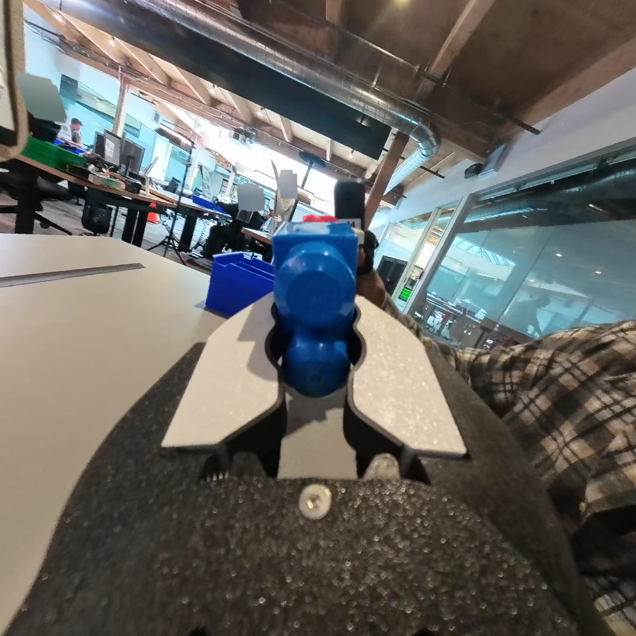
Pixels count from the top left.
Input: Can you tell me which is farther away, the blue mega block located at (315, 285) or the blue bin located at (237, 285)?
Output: The blue bin
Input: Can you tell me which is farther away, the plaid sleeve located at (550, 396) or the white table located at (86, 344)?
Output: The plaid sleeve
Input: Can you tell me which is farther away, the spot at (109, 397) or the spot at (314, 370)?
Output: The spot at (109, 397)
